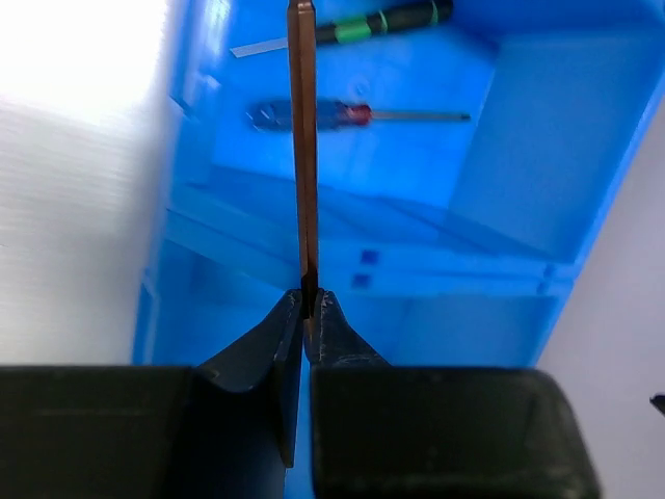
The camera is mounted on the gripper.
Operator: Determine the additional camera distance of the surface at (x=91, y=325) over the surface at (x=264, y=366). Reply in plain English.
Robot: Just about 0.15 metres.
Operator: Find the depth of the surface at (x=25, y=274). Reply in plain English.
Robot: Roughly 0.20 metres from the viewpoint.
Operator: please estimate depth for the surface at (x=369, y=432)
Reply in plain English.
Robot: The surface at (x=369, y=432) sits about 0.03 metres away.
